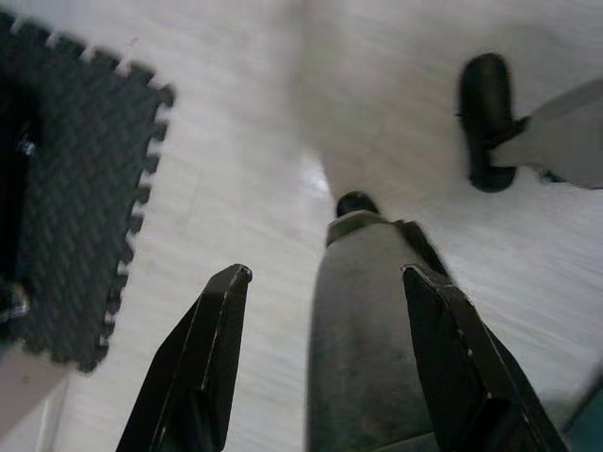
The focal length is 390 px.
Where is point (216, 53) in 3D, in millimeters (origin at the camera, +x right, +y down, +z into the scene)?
(-129, -249, 557)

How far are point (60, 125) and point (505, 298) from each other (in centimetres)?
76.4

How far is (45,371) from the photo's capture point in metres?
0.74

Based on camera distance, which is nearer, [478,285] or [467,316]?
[467,316]

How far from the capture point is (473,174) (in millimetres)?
570

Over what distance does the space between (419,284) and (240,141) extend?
0.53 m

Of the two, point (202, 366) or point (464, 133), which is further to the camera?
point (464, 133)

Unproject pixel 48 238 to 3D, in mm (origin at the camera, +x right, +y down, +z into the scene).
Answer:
(-442, 25, 659)

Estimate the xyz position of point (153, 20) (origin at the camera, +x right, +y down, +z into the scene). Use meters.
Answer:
(-0.220, -0.296, 0.554)

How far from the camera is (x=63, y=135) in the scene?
601 mm

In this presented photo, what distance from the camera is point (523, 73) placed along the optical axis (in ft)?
1.81

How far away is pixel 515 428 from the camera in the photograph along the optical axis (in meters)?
0.07

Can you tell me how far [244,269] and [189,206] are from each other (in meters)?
0.56

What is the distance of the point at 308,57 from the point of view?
55.0 cm

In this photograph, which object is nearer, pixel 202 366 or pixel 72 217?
pixel 202 366

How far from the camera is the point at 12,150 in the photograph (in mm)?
585

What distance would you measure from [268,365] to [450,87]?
55.3cm

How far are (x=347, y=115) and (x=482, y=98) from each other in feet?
0.62

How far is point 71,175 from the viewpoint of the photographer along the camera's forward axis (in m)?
0.62

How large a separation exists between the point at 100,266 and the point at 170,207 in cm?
17.1

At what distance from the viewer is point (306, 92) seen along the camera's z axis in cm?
57.0
